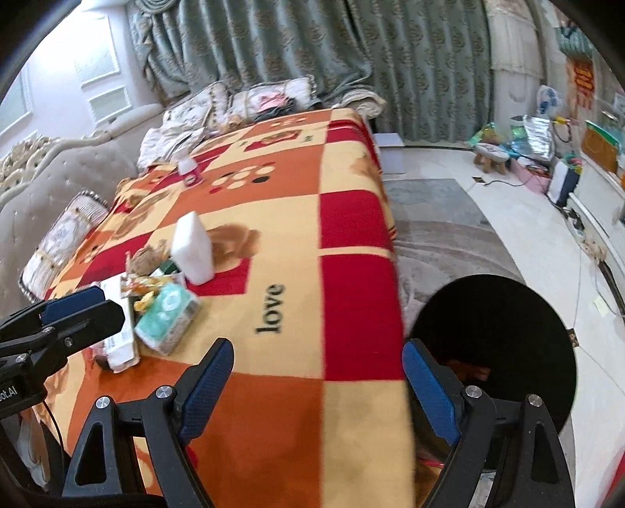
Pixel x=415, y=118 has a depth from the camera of 61.5 inches.
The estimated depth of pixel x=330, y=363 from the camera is 7.0 inches.
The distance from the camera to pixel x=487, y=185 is 44.5 inches.
